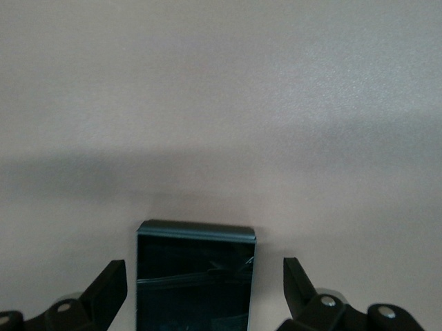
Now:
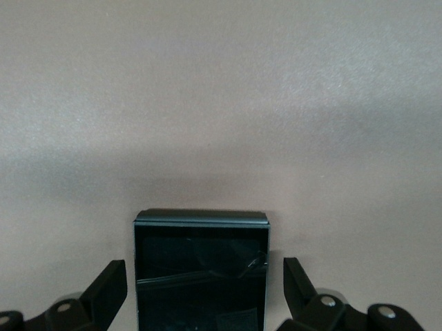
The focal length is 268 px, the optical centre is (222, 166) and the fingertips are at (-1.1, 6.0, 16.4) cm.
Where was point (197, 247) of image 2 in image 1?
[193, 254]
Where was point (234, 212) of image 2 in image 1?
[227, 226]
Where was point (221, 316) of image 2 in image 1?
[217, 321]
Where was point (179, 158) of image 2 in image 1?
[180, 175]
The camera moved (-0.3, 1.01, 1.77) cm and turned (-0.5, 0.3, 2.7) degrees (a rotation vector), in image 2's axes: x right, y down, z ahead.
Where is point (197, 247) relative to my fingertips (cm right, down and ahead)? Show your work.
Same point in image 1: (193, 254)
Lens distortion: small
Without the rotation = (193, 254) rotated by (0.5, -0.3, -2.7) degrees = (196, 253)
Parallax in y = 253 - 247 = 6 px, too small to triangulate
Depth ≈ 13.9 cm
Right of the camera = (x - centre x) × depth / focal length = (197 - 222) × 13.9 / 268 = -1.3 cm
Down from the camera = (y - centre y) × depth / focal length = (247 - 166) × 13.9 / 268 = 4.2 cm
From the fingertips = (right, down, depth) - fingertips = (-1.3, 4.2, 13.9) - (-1.1, 6.0, 16.4) = (-0.2, -1.8, -2.5) cm
If I closed now, would that point be between the fingertips? no
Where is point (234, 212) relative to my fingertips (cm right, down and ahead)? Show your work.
Same point in image 1: (227, 226)
Lens distortion: small, but the point shifts too little to triangulate reliably
Depth ≈ 15.1 cm
Right of the camera = (x - centre x) × depth / focal length = (234 - 222) × 15.1 / 268 = 0.7 cm
Down from the camera = (y - centre y) × depth / focal length = (212 - 166) × 15.1 / 268 = 2.6 cm
From the fingertips = (right, down, depth) - fingertips = (0.7, 2.6, 15.1) - (-1.1, 6.0, 16.4) = (1.8, -3.4, -1.3) cm
If I closed now, would that point be between the fingertips? no
